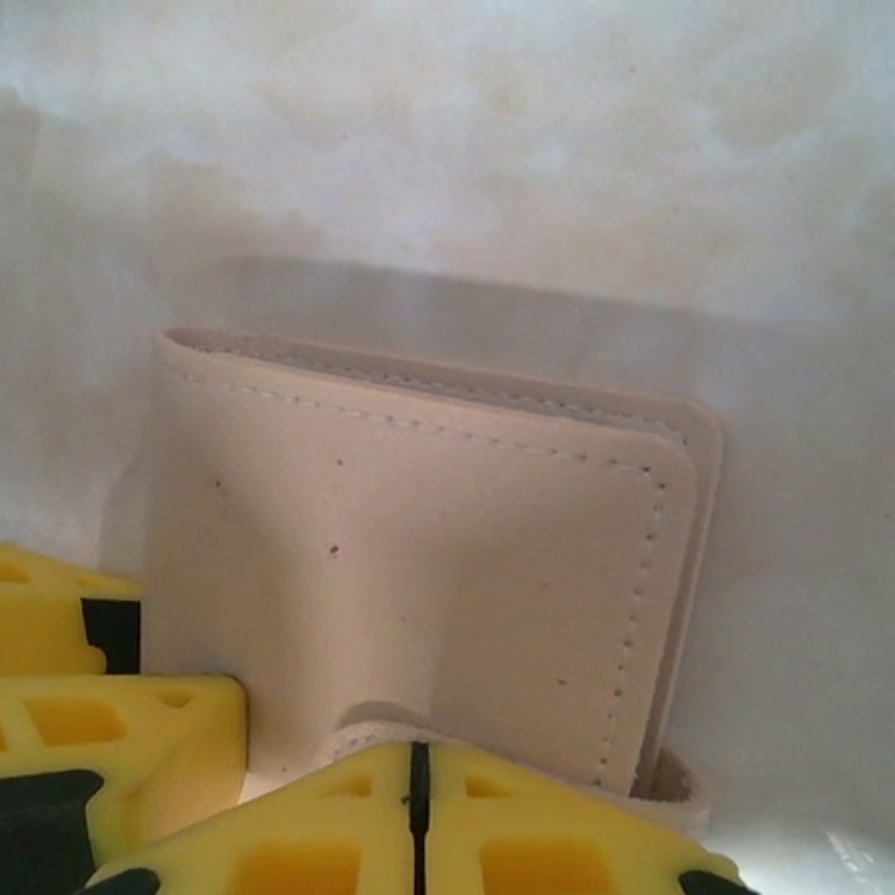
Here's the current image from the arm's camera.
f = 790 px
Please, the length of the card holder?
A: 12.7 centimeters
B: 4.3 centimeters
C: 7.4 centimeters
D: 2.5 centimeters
C
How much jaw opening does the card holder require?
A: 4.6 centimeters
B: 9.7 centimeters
A
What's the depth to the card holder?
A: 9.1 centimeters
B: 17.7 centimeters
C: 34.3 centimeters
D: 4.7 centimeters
A
